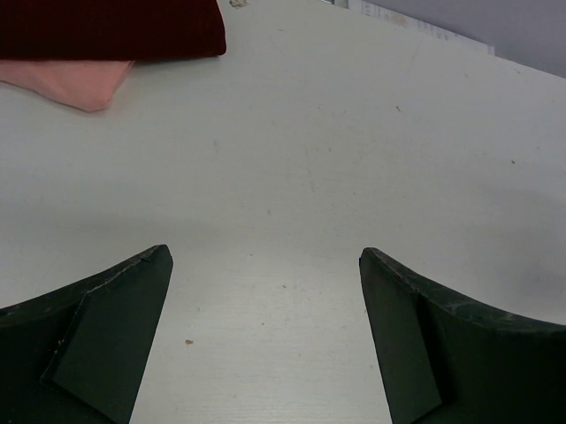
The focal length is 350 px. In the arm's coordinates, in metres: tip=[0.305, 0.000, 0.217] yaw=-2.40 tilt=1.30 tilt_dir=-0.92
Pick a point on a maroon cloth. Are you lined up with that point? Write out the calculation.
Maroon cloth: pixel (67, 30)
Going straight down, the gripper lands at: (205, 312)
Error right in the picture ~ -0.162 m
Error up in the picture ~ 0.255 m
Picture right, in the arm's axes = (cos(yaw), sin(yaw)) = (cos(-2.40), sin(-2.40)) = (-0.737, -0.675)
Picture up, in the arm's axes = (-sin(yaw), cos(yaw)) = (0.675, -0.737)
Move = error right * picture right + error up * picture up = -0.162 * (-0.737, -0.675) + 0.255 * (0.675, -0.737) = (0.292, -0.079) m
Goal = tip + move = (0.305, 0.000) + (0.292, -0.079) = (0.597, -0.079) m
Length of the move = sqrt(0.292**2 + (-0.079)**2) = 0.302 m
Lined up (within 0.02 m)? 0.302 >= 0.02, so no
